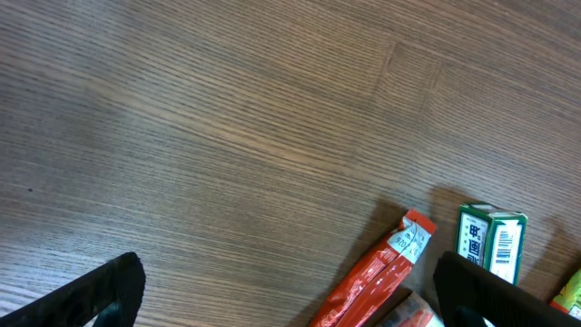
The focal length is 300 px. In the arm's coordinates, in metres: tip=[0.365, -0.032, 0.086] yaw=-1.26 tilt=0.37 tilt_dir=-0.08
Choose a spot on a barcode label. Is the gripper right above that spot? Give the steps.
Barcode label: at (507, 235)
Where the gripper would land: (267, 198)
Error right in the image: about 0.151 m
Error up in the image: about -0.020 m
Image right, in the arm's axes = (cos(yaw), sin(yaw)) = (cos(-1.26), sin(-1.26)) = (0.306, -0.952)
Image up, in the arm's axes = (-sin(yaw), cos(yaw)) = (0.952, 0.306)
Move = error right * image right + error up * image up = 0.151 * (0.306, -0.952) + (-0.020) * (0.952, 0.306) = (0.027, -0.150) m
Goal = tip + move = (0.365, -0.032) + (0.027, -0.150) = (0.392, -0.182) m
Distance to move = sqrt(0.027^2 + (-0.150)^2) = 0.152 m
Lined up (within 0.02 m)? 0.152 >= 0.02, so no
